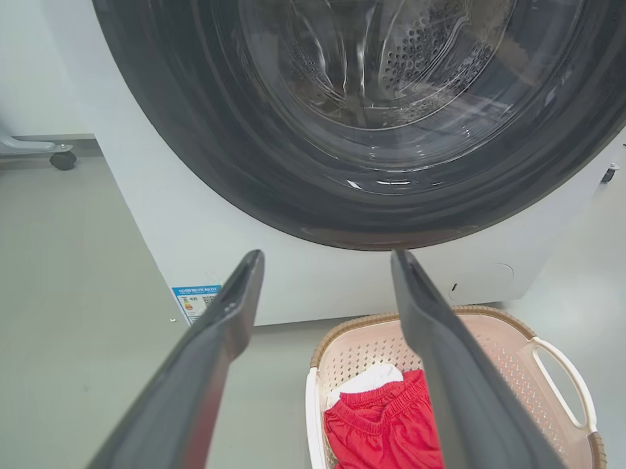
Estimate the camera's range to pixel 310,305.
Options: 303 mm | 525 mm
525 mm
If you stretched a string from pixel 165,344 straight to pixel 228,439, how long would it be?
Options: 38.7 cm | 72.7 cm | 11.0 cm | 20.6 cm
20.6 cm
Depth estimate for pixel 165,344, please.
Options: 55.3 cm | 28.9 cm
55.3 cm
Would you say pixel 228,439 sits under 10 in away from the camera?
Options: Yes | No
No
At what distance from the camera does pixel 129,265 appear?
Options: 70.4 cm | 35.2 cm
70.4 cm
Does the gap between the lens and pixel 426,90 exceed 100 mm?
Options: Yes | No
Yes
